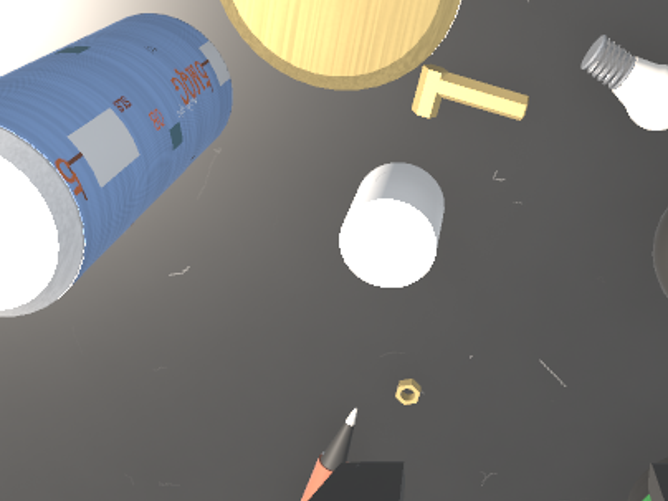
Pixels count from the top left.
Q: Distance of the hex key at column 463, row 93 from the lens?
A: 312 millimeters
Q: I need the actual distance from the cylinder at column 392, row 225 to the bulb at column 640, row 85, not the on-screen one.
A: 98 millimeters
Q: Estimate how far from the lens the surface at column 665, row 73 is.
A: 287 millimeters
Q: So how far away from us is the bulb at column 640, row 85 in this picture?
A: 288 millimeters
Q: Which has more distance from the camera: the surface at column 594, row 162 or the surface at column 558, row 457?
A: the surface at column 558, row 457
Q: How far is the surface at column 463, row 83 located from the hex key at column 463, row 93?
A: 4 millimeters
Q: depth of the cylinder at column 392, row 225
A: 308 millimeters
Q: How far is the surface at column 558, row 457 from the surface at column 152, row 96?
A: 234 millimeters
